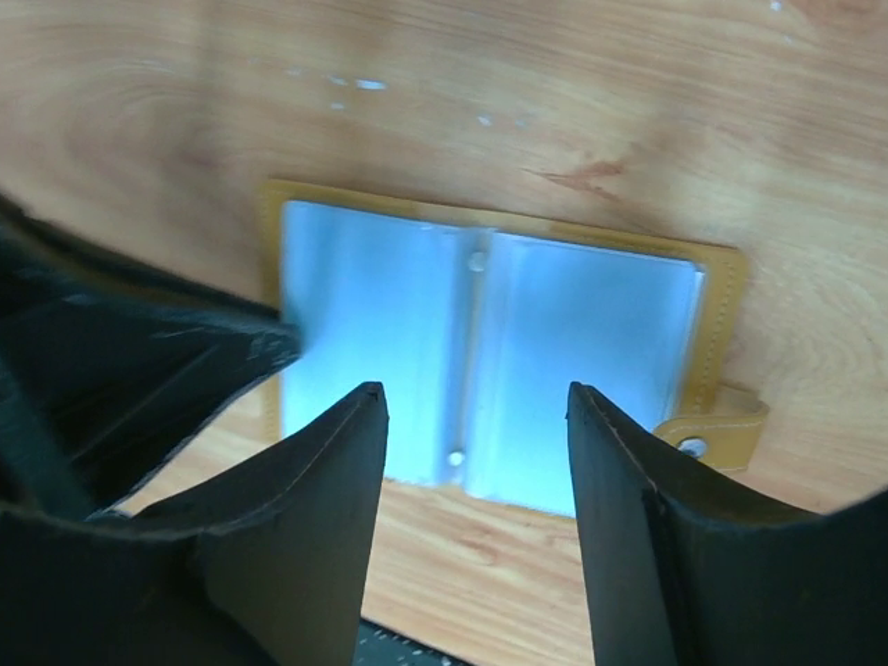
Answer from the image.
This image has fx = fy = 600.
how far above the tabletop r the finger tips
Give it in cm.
about 5.6 centimetres

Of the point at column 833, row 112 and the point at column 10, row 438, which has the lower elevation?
the point at column 833, row 112

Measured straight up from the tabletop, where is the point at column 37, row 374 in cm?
about 8.9 centimetres

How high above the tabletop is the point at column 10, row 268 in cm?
about 9.7 centimetres

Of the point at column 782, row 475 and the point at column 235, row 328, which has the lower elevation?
the point at column 782, row 475

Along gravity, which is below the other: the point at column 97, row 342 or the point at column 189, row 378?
the point at column 189, row 378

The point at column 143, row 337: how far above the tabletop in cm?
about 6.5 centimetres

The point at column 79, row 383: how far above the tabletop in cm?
about 7.9 centimetres

